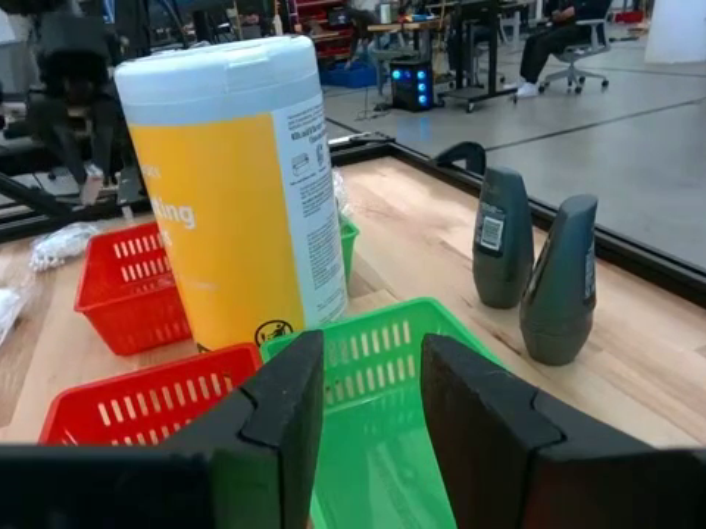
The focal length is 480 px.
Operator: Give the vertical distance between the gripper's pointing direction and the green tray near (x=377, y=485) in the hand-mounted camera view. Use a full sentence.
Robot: In gripper coordinates, the vertical delta from the gripper's pointing axis to the green tray near (x=377, y=485) is 5.5 in down.
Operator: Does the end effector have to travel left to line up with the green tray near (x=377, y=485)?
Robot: no
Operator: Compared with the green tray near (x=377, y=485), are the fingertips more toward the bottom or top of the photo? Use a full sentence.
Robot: The fingertips are nearer the top of the photo than the green tray near (x=377, y=485).
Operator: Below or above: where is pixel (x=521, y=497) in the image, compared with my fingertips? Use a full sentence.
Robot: In the image, pixel (x=521, y=497) is below the fingertips.
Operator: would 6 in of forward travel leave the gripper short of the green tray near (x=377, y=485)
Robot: no
